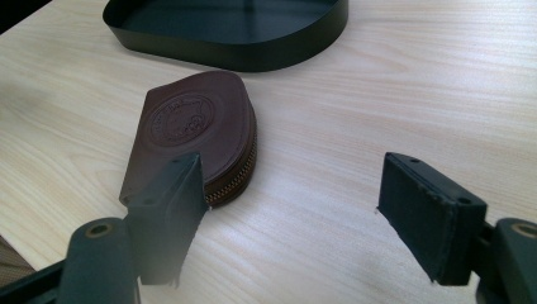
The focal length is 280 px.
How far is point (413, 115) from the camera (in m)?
0.181
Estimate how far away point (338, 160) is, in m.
0.175
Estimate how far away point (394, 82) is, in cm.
20.1
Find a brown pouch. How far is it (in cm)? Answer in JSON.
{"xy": [198, 117], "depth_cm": 18.7}
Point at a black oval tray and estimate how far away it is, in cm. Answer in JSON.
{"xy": [237, 34], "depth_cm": 28.1}
